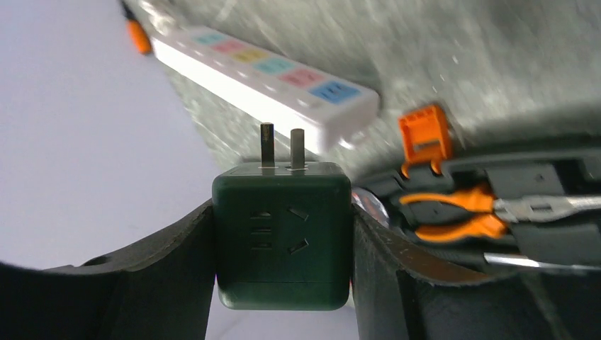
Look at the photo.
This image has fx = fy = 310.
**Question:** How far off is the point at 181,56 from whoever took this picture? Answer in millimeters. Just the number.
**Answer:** 354

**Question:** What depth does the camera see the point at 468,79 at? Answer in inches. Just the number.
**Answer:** 8.1

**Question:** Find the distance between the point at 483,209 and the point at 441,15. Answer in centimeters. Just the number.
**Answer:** 13.6

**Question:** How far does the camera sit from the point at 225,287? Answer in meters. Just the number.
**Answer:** 0.125

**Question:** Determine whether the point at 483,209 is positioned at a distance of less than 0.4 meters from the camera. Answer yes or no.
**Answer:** yes

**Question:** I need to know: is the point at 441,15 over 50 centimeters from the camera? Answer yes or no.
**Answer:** no

